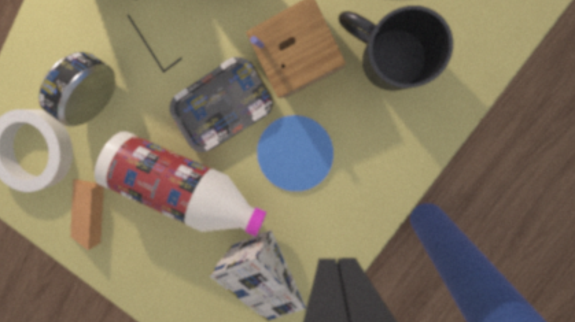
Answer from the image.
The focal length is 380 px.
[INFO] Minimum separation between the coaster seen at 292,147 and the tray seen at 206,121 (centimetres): 1
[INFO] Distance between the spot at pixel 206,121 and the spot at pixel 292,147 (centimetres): 11
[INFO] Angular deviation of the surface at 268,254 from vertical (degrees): 0
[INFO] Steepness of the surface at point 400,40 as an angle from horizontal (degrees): 0
